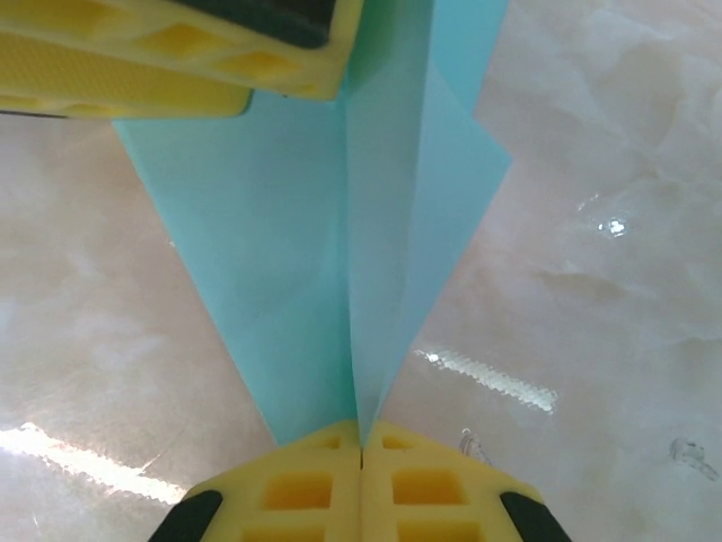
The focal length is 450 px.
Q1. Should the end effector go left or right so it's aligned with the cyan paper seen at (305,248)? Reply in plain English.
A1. Measured against the claw, the cyan paper seen at (305,248) lies left.

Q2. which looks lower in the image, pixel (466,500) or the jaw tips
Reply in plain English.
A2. In the image, pixel (466,500) appears lower than the jaw tips.

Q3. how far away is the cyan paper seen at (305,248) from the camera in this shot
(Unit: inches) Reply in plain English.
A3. The camera sees the cyan paper seen at (305,248) at a depth of 3.8 inches.

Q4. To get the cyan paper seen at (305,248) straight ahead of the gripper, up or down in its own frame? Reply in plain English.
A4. To aim directly at the cyan paper seen at (305,248), the end effector must shift, in its own frame, up.

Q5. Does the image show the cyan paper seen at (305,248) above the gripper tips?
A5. Yes.

